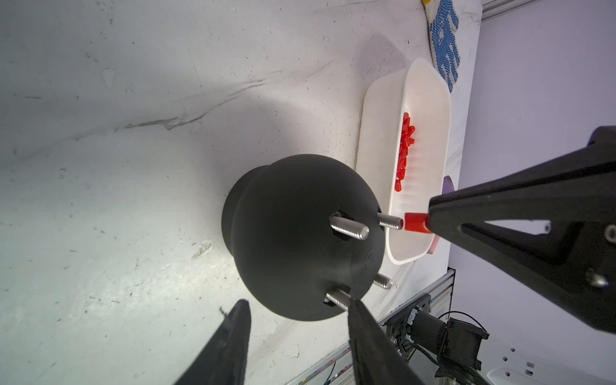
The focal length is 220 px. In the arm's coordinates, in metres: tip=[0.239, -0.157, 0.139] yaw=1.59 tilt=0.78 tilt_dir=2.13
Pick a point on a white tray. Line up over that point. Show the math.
White tray: at (414, 91)
Where the gripper would land: (258, 277)
Offset right in the image ≈ 0.302 m
Offset up in the image ≈ 0.170 m
Image right, in the arm's axes = (cos(yaw), sin(yaw)) = (cos(1.59), sin(1.59)) = (-0.019, 1.000)
Image up, in the arm's axes = (-sin(yaw), cos(yaw)) = (-1.000, -0.019)
Move = offset right × image right + offset up × image up = 0.302 × (-0.019, 1.000) + 0.170 × (-1.000, -0.019) = (-0.176, 0.299) m
Goal = tip + move = (0.239, -0.157) + (-0.176, 0.299) = (0.063, 0.142) m
Length of the move = √((-0.176)² + 0.299²) = 0.347 m
Lined up before the move (within 0.02 m)? 0.347 ≥ 0.02, so no
